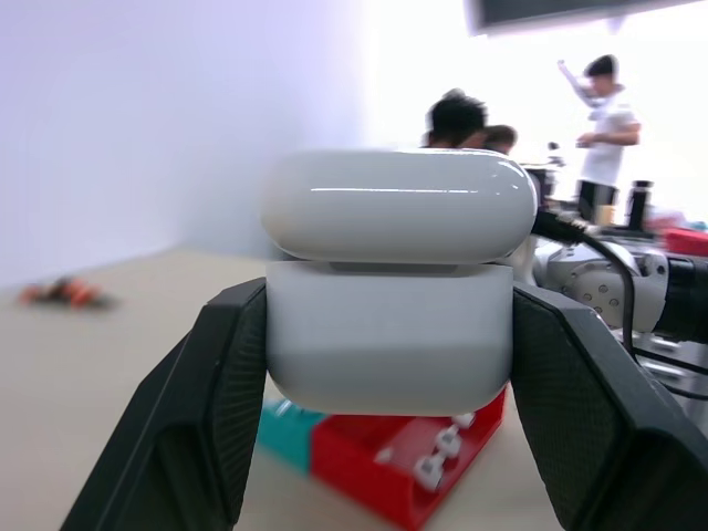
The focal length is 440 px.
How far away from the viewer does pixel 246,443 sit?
7.5cm
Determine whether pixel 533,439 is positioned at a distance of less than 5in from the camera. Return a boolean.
true
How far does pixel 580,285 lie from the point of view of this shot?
31.2cm
